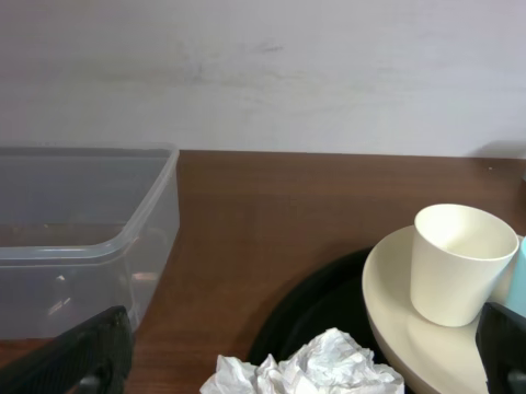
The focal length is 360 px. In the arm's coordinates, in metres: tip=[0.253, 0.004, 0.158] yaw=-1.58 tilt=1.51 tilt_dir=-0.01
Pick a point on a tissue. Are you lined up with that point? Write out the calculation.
Tissue: pixel (312, 367)
Where the gripper would land, going straight down: below the image
Gap right in the image ≈ 0.008 m
Gap up in the image ≈ 0.067 m
Image right, in the arm's axes = (cos(yaw), sin(yaw)) = (cos(-1.58), sin(-1.58)) = (-0.009, -1.000)
Image up, in the arm's axes = (-sin(yaw), cos(yaw)) = (1.000, -0.009)
Move = gap right · image right + gap up · image up = 0.008 · (-0.009, -1.000) + 0.067 · (1.000, -0.009) = (0.067, -0.009) m
New position = tip + move = (0.253, 0.004) + (0.067, -0.009) = (0.320, -0.005) m
Length of the move = √(0.067² + (-0.009)²) = 0.068 m
Lined up (within 0.02 m)? 0.068 ≥ 0.02, so no
